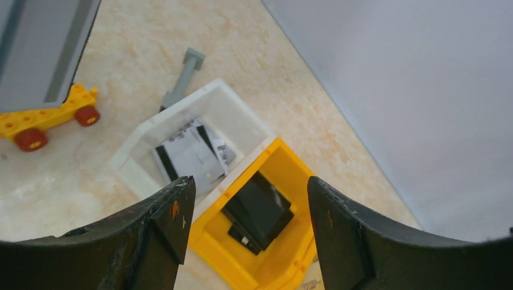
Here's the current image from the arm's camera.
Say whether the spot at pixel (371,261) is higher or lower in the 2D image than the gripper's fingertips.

Lower.

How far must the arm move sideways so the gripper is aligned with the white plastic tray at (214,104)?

Left 5.9 cm.

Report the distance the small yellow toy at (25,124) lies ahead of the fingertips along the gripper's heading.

Approx. 12.2 cm.

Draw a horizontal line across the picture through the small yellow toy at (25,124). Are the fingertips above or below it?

Below.

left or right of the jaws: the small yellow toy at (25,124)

Left.

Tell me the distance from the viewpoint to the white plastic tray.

Approx. 39.6 cm.

